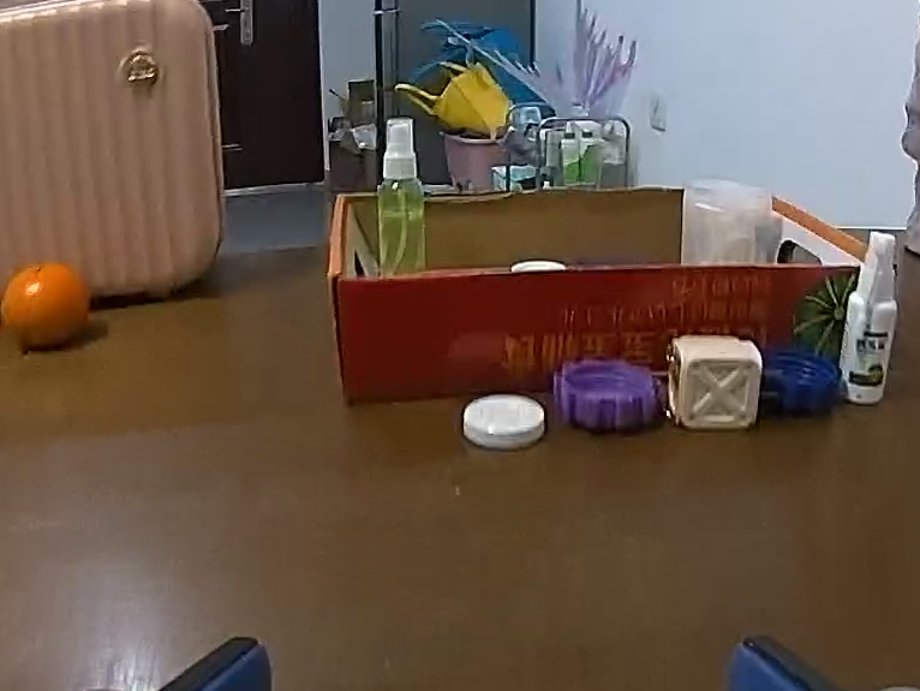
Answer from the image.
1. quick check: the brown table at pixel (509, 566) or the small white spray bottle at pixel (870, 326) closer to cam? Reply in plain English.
The nearer to the camera, of the brown table and the small white spray bottle at pixel (870, 326), is the brown table.
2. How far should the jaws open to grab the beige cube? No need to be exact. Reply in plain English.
The breadth of the beige cube is about 5 cm.
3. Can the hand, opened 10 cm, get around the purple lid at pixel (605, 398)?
yes
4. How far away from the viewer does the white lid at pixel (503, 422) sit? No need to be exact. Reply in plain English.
The estimated depth of the white lid at pixel (503, 422) from the camera is 44 cm.
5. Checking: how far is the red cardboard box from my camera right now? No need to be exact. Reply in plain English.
The estimated depth of the red cardboard box from the camera is 48 cm.
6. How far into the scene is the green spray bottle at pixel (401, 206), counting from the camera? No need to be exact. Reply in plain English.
The camera sees the green spray bottle at pixel (401, 206) at a depth of 61 cm.
